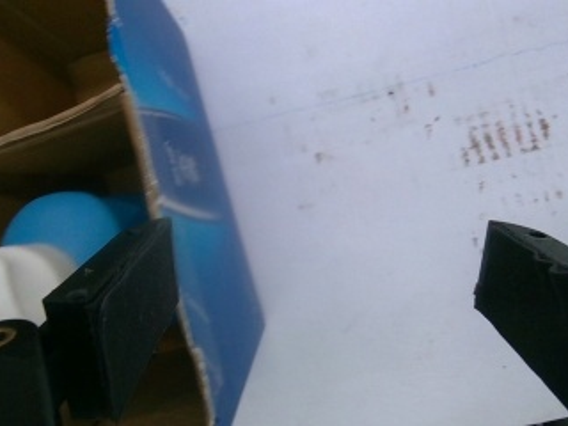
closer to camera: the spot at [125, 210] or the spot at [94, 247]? The spot at [94, 247].
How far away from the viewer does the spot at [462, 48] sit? Around 11.9 in.
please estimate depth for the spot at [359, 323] Around 12.4 in.
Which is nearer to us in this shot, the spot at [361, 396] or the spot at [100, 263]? The spot at [100, 263].
